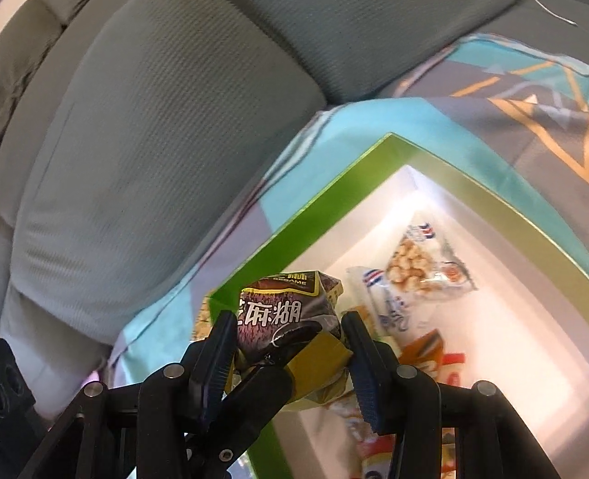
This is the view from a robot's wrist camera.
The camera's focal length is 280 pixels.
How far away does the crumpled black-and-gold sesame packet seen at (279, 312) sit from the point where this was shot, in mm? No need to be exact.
Maybe 106 millimetres.

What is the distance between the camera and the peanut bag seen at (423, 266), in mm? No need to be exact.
That's 156 millimetres.

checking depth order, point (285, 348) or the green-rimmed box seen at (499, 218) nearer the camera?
Point (285, 348) is closer.

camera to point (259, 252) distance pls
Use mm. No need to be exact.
Estimated at 214 millimetres.

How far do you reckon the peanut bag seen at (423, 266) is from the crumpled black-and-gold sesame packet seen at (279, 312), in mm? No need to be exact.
Approximately 98 millimetres.

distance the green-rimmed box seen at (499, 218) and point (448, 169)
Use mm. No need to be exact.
Estimated: 43 millimetres.

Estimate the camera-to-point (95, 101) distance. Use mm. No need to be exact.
269 millimetres, roughly.

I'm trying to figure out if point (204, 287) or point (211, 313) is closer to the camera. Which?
Point (211, 313), it seems.

